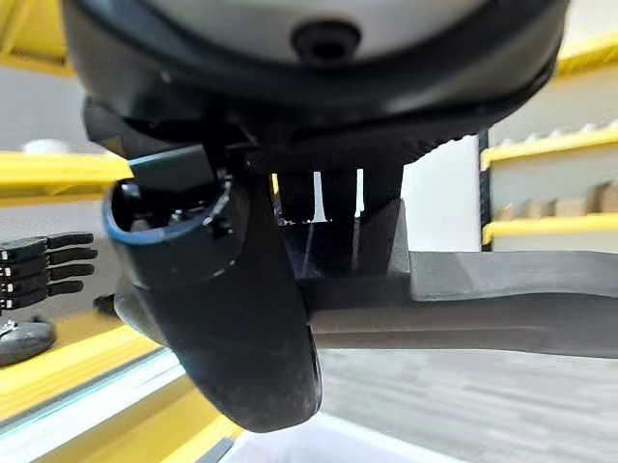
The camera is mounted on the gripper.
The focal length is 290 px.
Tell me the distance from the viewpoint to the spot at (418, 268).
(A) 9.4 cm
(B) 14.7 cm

A

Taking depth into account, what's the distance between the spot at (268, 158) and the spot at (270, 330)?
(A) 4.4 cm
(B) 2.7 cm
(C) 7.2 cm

A

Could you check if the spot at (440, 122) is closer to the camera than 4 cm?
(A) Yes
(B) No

B

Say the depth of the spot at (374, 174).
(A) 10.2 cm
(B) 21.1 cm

A

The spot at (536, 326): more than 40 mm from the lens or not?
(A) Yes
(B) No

A

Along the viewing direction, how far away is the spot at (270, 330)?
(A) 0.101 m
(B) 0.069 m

B

